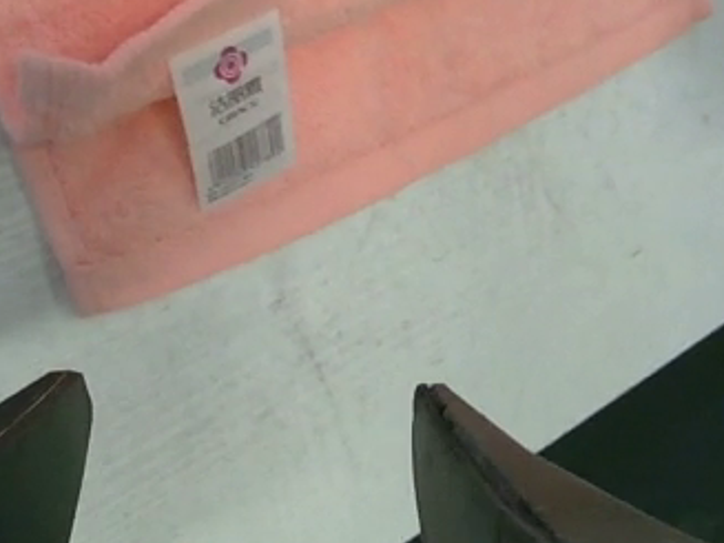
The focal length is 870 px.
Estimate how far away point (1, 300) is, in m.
0.212
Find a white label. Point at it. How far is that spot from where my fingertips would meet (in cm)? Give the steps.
Where the fingertips would meet: pixel (245, 398), depth ~ 14.9 cm
White label: pixel (231, 111), depth ~ 22.5 cm
Ahead = object depth - fingertip depth = 22.5 - 14.9 = 7.6 cm
Right of the fingertips ~ -0.6 cm
Down from the fingertips ~ -6.5 cm
Distance = sqrt(ahead**2 + right**2 + down**2) = sqrt(7.6**2 + (-0.6)**2 + (-6.5)**2) = 10.0 cm
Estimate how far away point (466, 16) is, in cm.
26.0
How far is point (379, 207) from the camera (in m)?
0.263
